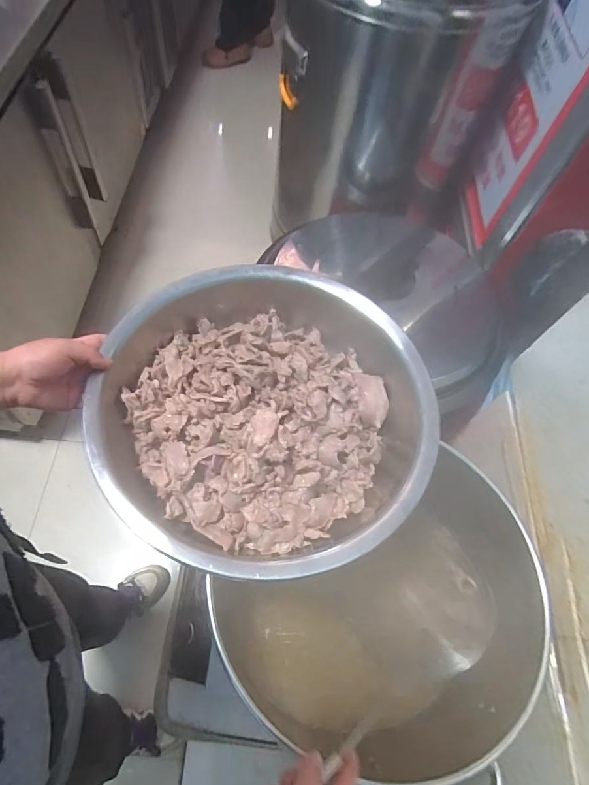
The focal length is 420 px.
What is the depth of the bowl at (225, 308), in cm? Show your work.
Opposite edges: (81, 422), (438, 422)
Physical size ≈ 42.4 cm
Size in the image = 438 - 81 = 357 px
Distance = focal length × physical size / size in the image = 420 × 42.4 / 357 = 49.9 cm
